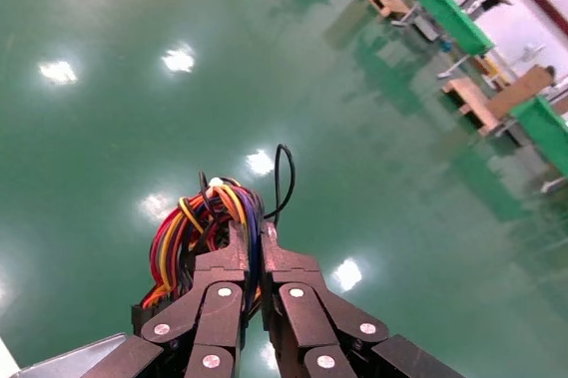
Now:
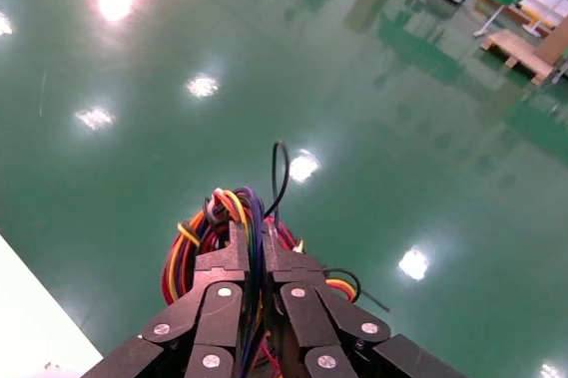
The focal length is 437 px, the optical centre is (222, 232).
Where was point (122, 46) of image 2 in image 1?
[98, 22]
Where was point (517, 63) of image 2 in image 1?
[469, 111]
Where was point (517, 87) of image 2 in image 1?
[465, 133]
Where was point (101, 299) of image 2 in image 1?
[34, 283]
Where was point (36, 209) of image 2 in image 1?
out of view
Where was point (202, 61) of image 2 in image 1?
[177, 51]
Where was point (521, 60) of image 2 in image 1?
[473, 110]
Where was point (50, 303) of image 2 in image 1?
out of view
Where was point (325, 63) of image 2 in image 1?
[297, 76]
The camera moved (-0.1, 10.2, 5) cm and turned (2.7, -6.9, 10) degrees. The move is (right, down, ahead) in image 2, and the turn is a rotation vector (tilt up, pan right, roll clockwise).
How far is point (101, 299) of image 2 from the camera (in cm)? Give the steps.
Same point in image 1: (34, 283)
Lens distortion: small
With the camera's turn undone = (34, 283) rotated by (-2.7, 6.9, -10) degrees = (105, 328)
Parallax in y = 328 - 299 = 29 px
Pixels from centre = 328 - 232 = 96 px
Depth = (focal length * move down - pixels from centre * move ahead) / parallax = (437 * 10.2 - 96 * 5) / 29 = (4457.4 - 480) / 29 = 3977.4 / 29 = 137.2 cm
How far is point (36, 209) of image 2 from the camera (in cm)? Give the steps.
Same point in image 1: out of view, so can't triangulate
Depth by eye: about 147.3 cm
